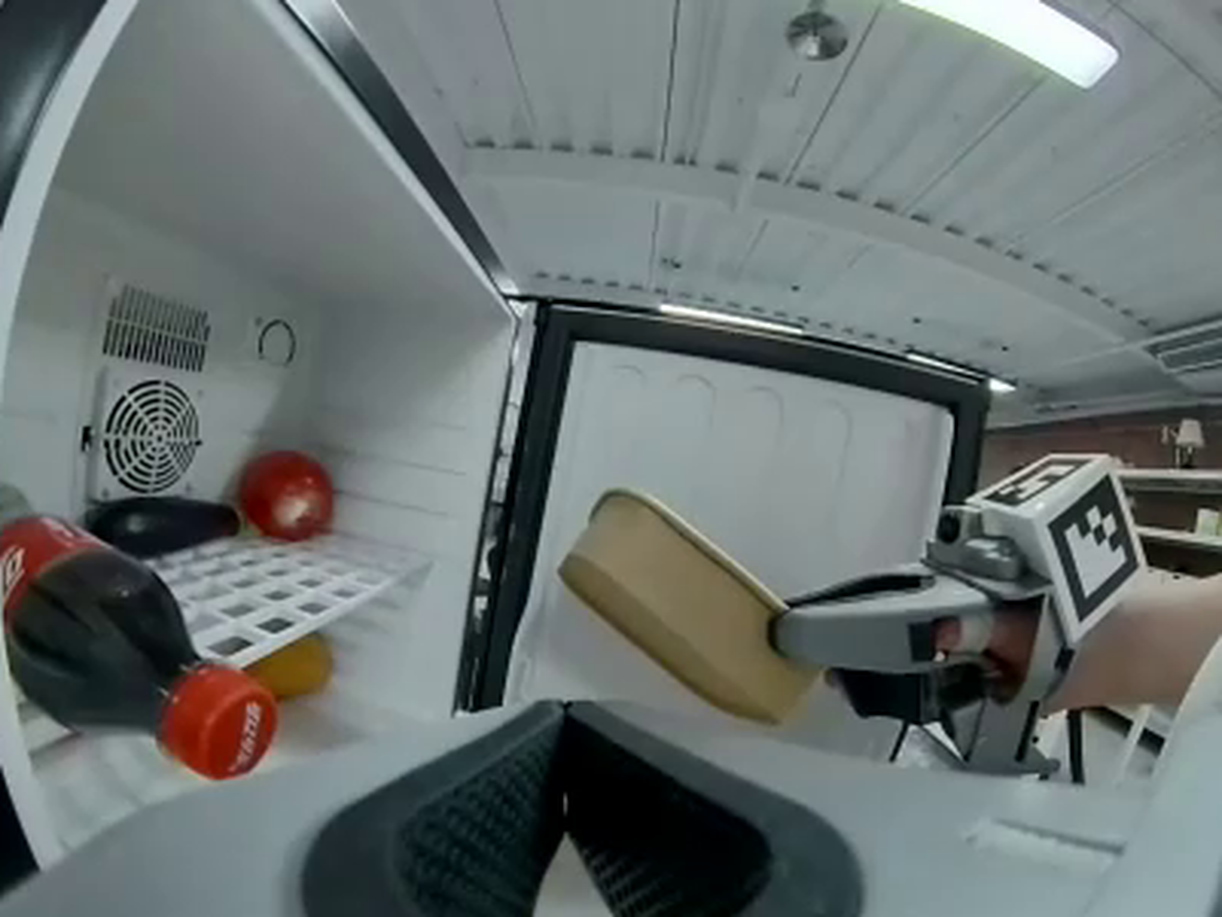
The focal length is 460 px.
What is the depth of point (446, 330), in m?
0.409
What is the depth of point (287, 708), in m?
0.385
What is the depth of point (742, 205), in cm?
229.0
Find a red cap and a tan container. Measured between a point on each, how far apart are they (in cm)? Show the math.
Red cap: pixel (220, 717), depth ≈ 9.3 cm
Tan container: pixel (641, 565), depth ≈ 22.6 cm
Difference in the image plane ≈ 12.7 cm
Depth difference = 22.6 - 9.3 = 13.3 cm
Total distance = √(difference in the image plane² + depth difference²) = √(12.7² + 13.3²) = 18.4 cm
